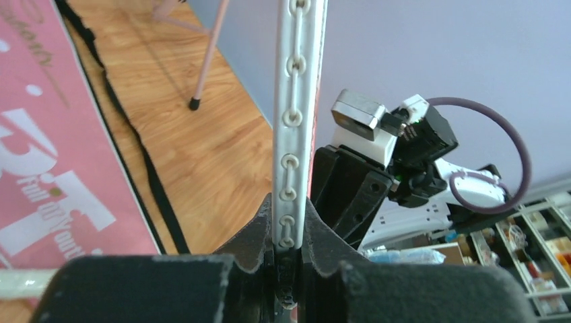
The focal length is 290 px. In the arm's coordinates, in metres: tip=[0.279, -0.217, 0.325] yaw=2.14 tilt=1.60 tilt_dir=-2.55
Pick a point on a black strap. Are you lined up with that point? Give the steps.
Black strap: pixel (157, 190)
Spot straight below the gripper: (69, 306)
Error right in the picture ≈ 0.047 m
Error up in the picture ≈ 0.180 m
Picture right, in the arm's axes = (cos(yaw), sin(yaw)) = (cos(2.14), sin(2.14)) = (-0.539, 0.842)
Picture up, in the arm's axes = (-sin(yaw), cos(yaw)) = (-0.842, -0.539)
Move = error right × picture right + error up × picture up = 0.047 × (-0.539, 0.842) + 0.180 × (-0.842, -0.539) = (-0.177, -0.057) m
Goal = tip + move = (0.279, -0.217) + (-0.177, -0.057) = (0.102, -0.274) m
Length of the move = √((-0.177)² + (-0.057)²) = 0.186 m
Lined up (within 0.02 m)? 0.186 ≥ 0.02, so no
